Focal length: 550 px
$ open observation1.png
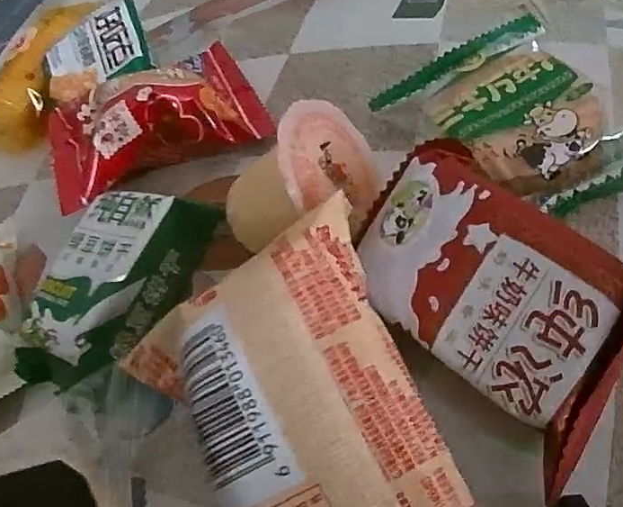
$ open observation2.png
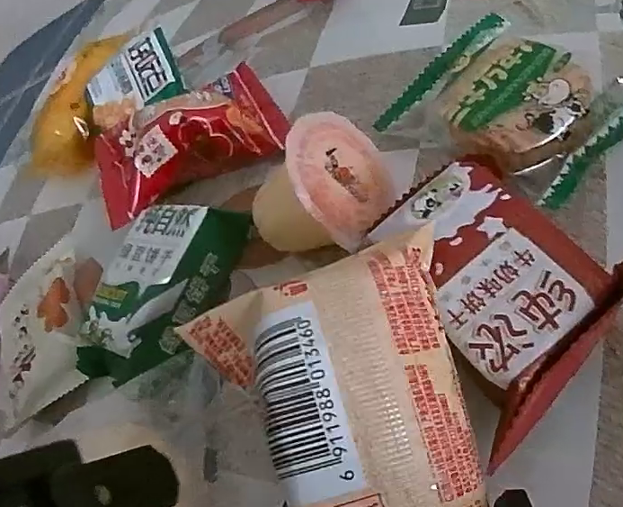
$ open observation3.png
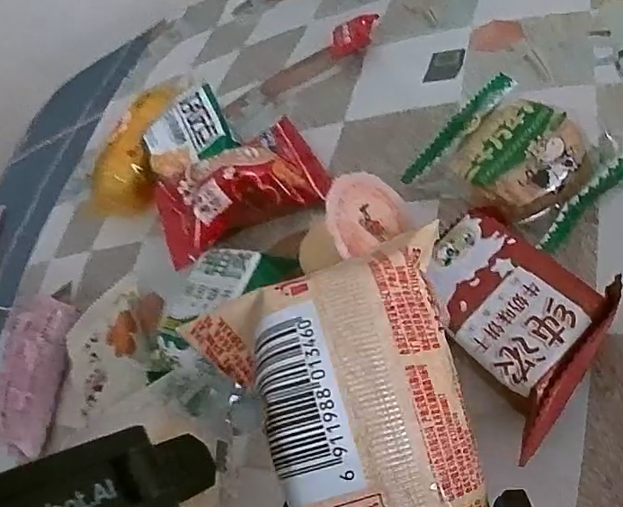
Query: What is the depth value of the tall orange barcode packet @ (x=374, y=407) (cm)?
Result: approx. 10.2 centimetres
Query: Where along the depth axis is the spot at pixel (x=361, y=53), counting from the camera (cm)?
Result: approx. 32.5 centimetres
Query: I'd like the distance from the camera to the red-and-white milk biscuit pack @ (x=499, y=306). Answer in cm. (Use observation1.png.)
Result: approx. 11.5 centimetres
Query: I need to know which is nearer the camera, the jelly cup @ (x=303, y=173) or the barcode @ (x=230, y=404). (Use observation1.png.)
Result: the barcode
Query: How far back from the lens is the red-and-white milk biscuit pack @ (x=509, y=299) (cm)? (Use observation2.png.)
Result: approx. 12.4 centimetres
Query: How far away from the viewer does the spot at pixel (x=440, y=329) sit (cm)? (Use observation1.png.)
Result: approx. 12.1 centimetres
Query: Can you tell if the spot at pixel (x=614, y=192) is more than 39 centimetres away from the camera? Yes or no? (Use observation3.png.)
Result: no
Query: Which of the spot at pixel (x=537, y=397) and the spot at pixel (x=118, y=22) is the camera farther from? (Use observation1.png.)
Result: the spot at pixel (x=118, y=22)
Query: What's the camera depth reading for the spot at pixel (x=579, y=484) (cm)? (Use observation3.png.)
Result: approx. 13.8 centimetres
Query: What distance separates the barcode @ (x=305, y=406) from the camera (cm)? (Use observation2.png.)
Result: approx. 10.1 centimetres
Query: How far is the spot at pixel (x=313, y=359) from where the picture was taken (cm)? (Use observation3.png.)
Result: approx. 10.8 centimetres
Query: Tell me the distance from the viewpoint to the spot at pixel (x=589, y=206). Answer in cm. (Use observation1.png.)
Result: approx. 14.7 centimetres
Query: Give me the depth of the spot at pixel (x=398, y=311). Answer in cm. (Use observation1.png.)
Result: approx. 12.9 centimetres
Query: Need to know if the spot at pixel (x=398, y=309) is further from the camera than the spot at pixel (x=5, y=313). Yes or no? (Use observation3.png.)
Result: no
